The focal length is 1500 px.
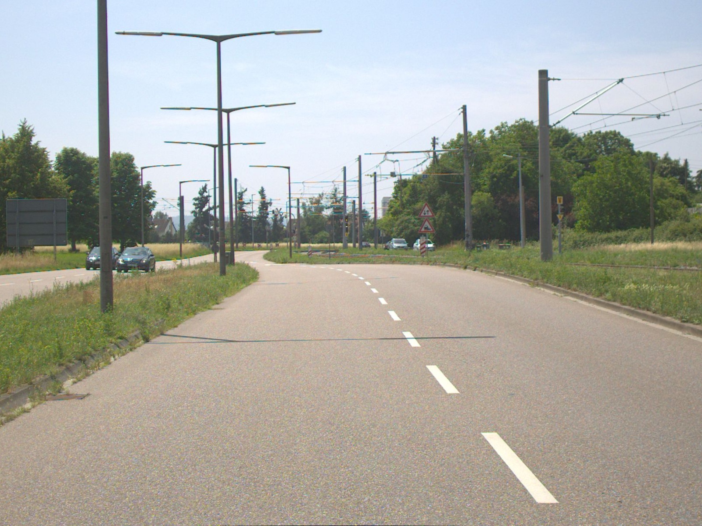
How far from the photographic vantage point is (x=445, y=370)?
54.1 feet

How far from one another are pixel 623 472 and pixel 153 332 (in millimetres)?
13952

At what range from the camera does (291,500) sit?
28.1ft

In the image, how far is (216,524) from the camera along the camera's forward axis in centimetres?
782

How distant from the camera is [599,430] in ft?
37.9

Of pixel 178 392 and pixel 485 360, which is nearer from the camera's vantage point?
pixel 178 392

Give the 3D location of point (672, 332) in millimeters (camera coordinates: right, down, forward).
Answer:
(4612, 1000, 21658)

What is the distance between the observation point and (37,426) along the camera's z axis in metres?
11.8

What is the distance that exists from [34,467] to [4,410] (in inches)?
123

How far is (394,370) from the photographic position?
650 inches

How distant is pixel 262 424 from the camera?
1201 cm

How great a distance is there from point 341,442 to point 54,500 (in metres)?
2.86

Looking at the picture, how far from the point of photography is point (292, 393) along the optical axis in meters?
14.3

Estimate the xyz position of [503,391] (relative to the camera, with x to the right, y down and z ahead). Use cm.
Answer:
(145, 121, 1435)

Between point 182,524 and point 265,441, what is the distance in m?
3.18

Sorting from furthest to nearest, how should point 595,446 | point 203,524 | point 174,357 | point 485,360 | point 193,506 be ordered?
point 174,357 → point 485,360 → point 595,446 → point 193,506 → point 203,524

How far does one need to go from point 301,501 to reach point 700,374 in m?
8.35

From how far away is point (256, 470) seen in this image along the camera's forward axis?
9.67 m

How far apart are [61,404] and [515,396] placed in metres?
4.15

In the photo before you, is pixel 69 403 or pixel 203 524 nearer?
pixel 203 524

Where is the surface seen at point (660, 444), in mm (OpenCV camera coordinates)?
(2211, 1291, 10800)

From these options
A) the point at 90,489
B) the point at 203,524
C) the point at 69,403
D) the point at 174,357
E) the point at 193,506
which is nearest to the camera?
the point at 203,524

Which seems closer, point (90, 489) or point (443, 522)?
point (443, 522)
